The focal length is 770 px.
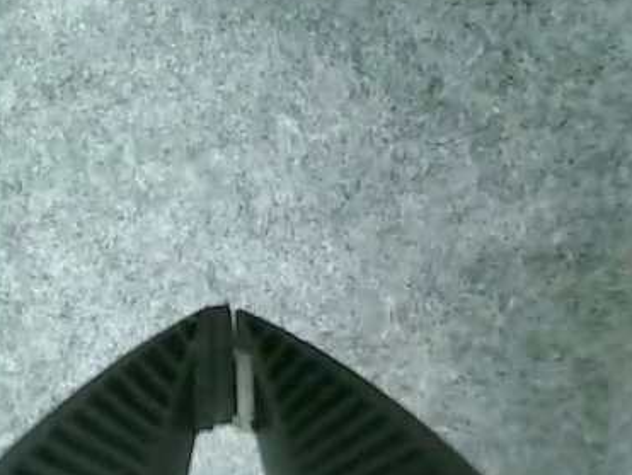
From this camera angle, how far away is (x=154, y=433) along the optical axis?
0.100 meters

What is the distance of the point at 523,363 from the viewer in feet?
0.728

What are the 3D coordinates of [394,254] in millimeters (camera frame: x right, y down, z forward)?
(20, 4, 205)

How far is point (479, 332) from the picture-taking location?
8.53 inches

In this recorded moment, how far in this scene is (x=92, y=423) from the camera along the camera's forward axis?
0.101 m

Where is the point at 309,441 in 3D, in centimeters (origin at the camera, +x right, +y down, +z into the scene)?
(-0.1, 2.6, 10.0)

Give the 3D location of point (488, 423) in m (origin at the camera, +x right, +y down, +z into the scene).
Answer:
(0.050, 0.054, 0.234)

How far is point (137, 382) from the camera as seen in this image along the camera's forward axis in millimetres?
110

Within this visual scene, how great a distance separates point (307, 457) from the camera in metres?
0.097

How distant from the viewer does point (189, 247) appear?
19.7 cm

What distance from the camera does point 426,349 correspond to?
0.219m

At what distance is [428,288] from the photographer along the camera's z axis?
8.26 inches
